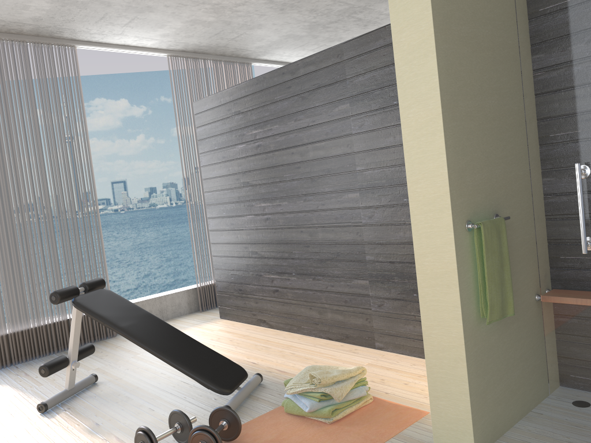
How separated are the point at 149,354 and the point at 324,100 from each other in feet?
8.01

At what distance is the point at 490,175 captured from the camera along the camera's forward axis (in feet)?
7.44

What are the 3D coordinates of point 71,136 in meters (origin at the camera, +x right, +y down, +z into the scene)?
(-2.03, -0.77, 4.64)

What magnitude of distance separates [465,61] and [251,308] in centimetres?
312

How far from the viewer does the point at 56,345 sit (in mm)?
4526

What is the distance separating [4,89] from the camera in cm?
430

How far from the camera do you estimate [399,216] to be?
3.32 meters

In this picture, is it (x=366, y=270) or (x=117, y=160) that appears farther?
(x=117, y=160)

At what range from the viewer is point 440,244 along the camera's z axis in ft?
6.90

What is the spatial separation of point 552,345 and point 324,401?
1.18 m

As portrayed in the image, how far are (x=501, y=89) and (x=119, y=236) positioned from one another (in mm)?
32768

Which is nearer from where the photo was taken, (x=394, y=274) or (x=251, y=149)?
(x=394, y=274)

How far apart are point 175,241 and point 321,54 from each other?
31.0 metres

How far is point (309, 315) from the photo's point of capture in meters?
4.09

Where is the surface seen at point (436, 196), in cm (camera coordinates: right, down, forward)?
(58, -10, 209)

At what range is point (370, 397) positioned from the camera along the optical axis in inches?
108

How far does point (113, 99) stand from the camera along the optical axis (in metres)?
32.4

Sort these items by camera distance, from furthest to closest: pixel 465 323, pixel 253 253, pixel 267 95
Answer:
pixel 253 253 → pixel 267 95 → pixel 465 323

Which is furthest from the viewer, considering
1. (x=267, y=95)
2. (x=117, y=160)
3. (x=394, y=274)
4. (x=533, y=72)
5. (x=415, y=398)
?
(x=117, y=160)

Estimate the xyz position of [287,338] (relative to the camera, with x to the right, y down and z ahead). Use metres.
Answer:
(-0.07, 0.95, 4.13)

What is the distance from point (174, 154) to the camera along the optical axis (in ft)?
109

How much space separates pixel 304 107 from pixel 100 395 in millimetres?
2453

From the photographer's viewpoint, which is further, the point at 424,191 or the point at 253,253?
the point at 253,253
